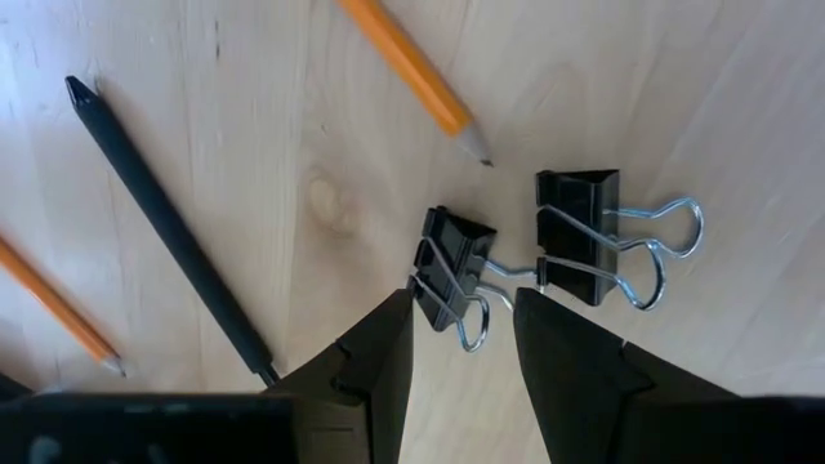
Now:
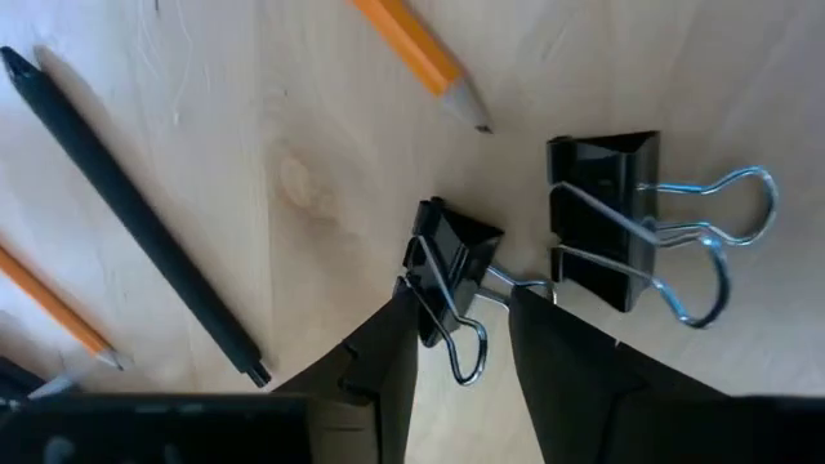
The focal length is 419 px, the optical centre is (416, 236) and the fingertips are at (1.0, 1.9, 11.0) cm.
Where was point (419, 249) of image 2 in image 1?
[427, 248]
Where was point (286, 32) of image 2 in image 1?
[329, 80]
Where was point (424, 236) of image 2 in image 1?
[432, 237]
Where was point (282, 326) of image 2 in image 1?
[296, 329]
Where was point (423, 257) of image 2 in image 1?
[431, 254]
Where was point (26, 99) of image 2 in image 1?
[82, 120]
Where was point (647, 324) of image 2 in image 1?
[614, 315]
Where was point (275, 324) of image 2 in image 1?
[289, 326]
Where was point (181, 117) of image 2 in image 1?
[224, 142]
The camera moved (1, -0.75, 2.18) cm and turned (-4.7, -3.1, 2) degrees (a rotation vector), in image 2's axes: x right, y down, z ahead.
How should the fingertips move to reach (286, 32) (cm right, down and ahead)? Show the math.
In image 1: (329, 80)
Lens distortion: small
With the camera's turn undone = (329, 80) rotated by (4.7, 3.1, -2) degrees = (344, 44)
Parallax in x = 344 - 286 = 58 px
Pixels from centre = 344 - 416 = -72 px
Depth = (focal length · move right - pixels from centre · move ahead) / parallax = (419 · 1 - (-72) · 2.18) / 58 = (419 - (-156.96)) / 58 = 575.96 / 58 = 9.9 cm
Right of the camera = (x - centre x) · depth / focal length = (286 - 416) · 9.9 / 419 = -3.1 cm
Down from the camera = (y - centre y) · depth / focal length = (32 - 236) · 9.9 / 419 = -4.8 cm
From the fingertips = (right, down, depth) - fingertips = (-3.1, -4.8, 9.9) - (1.0, 1.9, 11.0) = (-4.1, -6.7, -1.1) cm
Would closing now pinch that exact spot? no
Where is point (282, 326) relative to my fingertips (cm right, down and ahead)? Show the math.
In image 1: (296, 329)
Lens distortion: small
With the camera's turn undone = (296, 329) rotated by (4.7, 3.1, -2) degrees = (324, 296)
Parallax in x = 324 - 282 = 42 px
Pixels from centre = 324 - 416 = -92 px
Depth = (focal length · move right - pixels from centre · move ahead) / parallax = (419 · 1 - (-92) · 2.18) / 42 = (419 - (-200.56)) / 42 = 619.56 / 42 = 14.8 cm
Right of the camera = (x - centre x) · depth / focal length = (282 - 416) · 14.8 / 419 = -4.7 cm
Down from the camera = (y - centre y) · depth / focal length = (326 - 236) · 14.8 / 419 = 3.2 cm
From the fingertips = (right, down, depth) - fingertips = (-4.7, 3.2, 14.8) - (1.0, 1.9, 11.0) = (-5.7, 1.3, 3.8) cm
Would closing now pinch that exact spot? no
